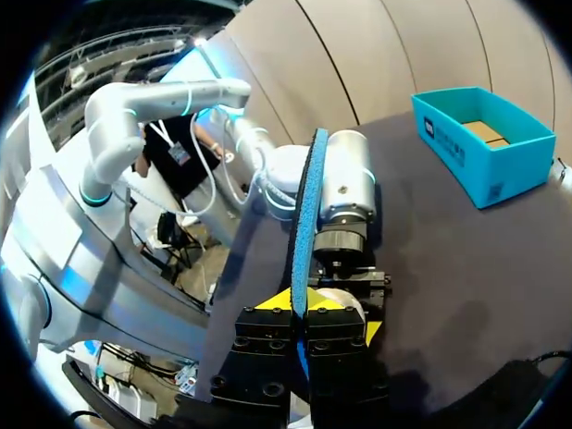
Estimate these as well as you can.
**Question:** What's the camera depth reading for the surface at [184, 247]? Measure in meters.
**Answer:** The surface at [184, 247] lies at roughly 2.028 m from the camera.

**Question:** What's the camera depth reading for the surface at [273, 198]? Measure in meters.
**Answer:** The surface at [273, 198] lies at roughly 0.401 m from the camera.

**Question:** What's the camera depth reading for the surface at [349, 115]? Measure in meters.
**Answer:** The surface at [349, 115] lies at roughly 1.360 m from the camera.

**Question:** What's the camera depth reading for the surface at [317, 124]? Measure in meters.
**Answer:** The surface at [317, 124] lies at roughly 1.587 m from the camera.

